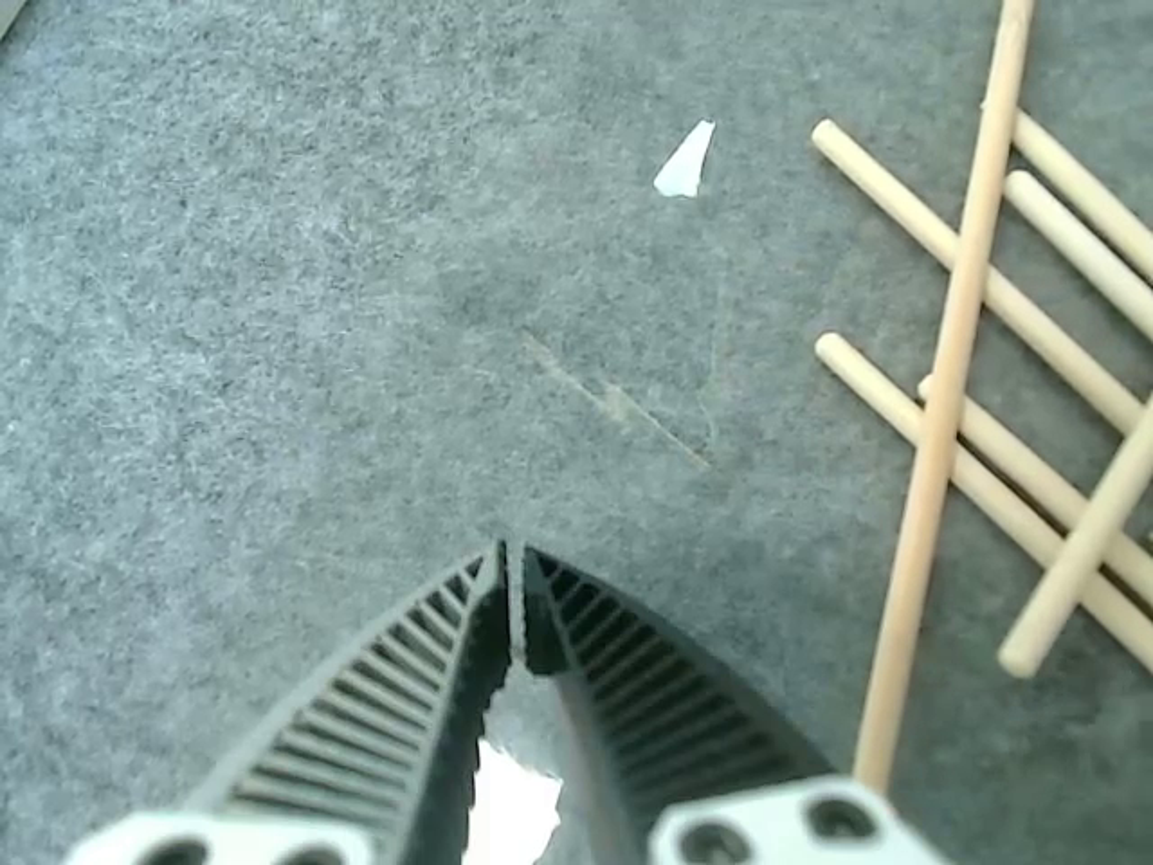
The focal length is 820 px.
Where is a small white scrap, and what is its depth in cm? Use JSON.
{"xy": [687, 163], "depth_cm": 15.0}
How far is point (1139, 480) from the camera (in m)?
0.128
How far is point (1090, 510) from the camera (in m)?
0.130
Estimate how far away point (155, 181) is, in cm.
16.5
